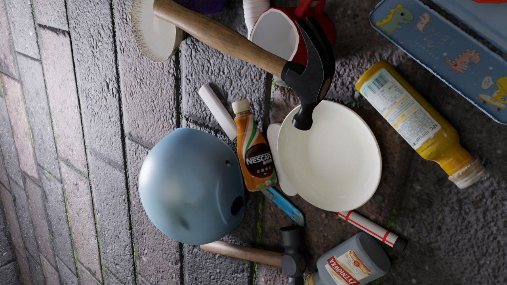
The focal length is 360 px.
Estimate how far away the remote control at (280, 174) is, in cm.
65.6
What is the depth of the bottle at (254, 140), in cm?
66.8
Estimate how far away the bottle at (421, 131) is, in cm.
46.5
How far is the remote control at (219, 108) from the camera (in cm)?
73.5
